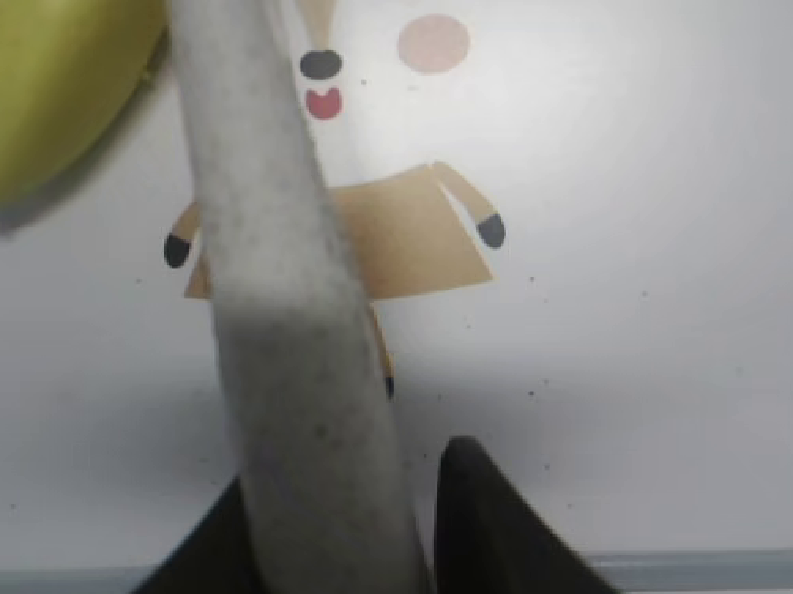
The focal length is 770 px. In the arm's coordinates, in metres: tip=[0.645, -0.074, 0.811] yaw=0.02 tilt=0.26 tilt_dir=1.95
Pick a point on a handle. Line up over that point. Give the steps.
Handle: pixel (276, 267)
Spot straight below the gripper: (369, 511)
Offset right in the picture: about -0.007 m
Offset up in the picture: about 0.041 m
Picture right, in the arm's axes = (cos(yaw), sin(yaw)) = (cos(0.02), sin(0.02)) = (1.000, 0.020)
Picture up, in the arm's axes = (-sin(yaw), cos(yaw)) = (-0.020, 1.000)
Move = offset right * picture right + offset up * picture up = -0.007 * (1.000, 0.020) + 0.041 * (-0.020, 1.000) = (-0.008, 0.041) m
Target = tip + move = (0.645, -0.074) + (-0.008, 0.041) = (0.637, -0.033) m
Distance to move = sqrt((-0.008)^2 + 0.041^2) = 0.042 m
Lined up to begin with (within 0.02 m)? 0.042 >= 0.02, so no
